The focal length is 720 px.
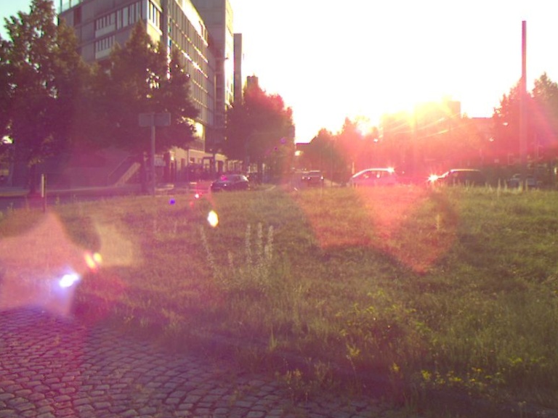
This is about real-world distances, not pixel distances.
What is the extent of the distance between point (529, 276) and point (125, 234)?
7429 millimetres

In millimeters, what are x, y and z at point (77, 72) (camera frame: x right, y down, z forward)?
(-13473, -8847, 47258)

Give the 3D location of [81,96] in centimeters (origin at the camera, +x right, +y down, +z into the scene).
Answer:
(-1282, -713, 4593)

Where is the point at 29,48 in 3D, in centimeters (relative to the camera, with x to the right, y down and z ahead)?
(-1699, -1064, 4796)

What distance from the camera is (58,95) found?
47.9 meters

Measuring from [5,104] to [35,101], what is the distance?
2485 mm

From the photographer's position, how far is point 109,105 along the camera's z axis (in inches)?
2018

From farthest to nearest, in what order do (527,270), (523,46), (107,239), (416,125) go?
(416,125) → (523,46) → (107,239) → (527,270)

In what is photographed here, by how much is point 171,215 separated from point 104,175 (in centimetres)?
6204

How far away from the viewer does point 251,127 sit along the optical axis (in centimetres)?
7908

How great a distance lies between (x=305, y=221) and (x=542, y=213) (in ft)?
16.5

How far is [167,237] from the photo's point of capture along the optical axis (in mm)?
11172

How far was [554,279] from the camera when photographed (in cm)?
736

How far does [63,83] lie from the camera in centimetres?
4559

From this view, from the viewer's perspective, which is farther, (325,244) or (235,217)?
(235,217)

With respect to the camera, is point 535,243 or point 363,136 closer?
point 535,243

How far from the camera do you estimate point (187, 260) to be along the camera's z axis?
9.16m

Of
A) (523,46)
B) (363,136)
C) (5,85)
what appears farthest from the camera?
(363,136)

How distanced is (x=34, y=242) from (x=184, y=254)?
8.62 feet

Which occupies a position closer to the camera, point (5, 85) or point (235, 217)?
point (235, 217)

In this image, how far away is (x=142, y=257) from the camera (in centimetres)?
944

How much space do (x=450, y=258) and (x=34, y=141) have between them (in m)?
42.1

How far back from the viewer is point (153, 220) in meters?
15.7
